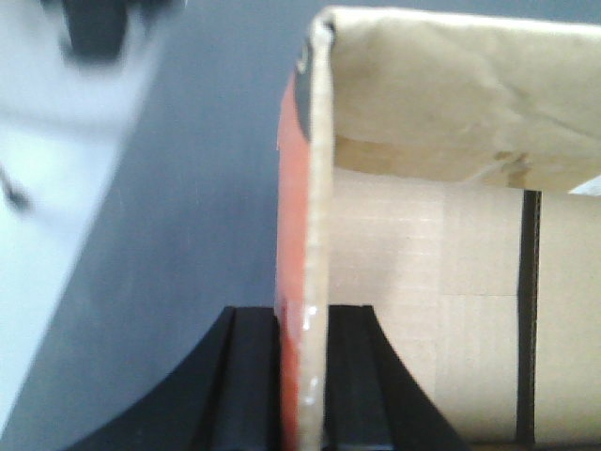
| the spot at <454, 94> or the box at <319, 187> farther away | spot at <454, 94> |
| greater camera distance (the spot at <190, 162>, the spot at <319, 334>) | spot at <190, 162> |
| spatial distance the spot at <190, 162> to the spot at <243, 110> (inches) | 3.3 |
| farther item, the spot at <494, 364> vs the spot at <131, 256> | spot at <131, 256> |
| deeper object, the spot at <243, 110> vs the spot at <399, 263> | spot at <243, 110> |
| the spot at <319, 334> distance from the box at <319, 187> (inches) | 1.1 |
